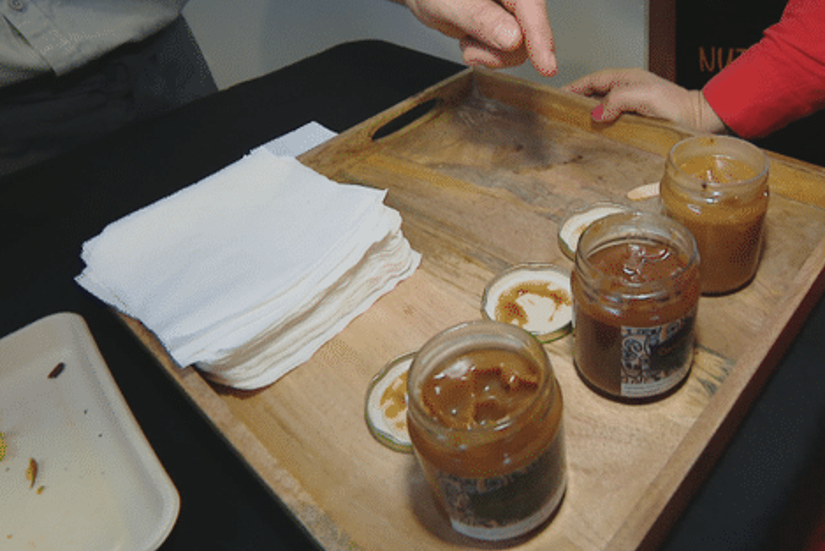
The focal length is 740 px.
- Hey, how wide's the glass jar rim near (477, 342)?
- About 6.4 cm
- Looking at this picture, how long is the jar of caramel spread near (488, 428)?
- About 9.0 cm
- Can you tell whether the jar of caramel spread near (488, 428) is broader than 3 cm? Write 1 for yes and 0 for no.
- 1
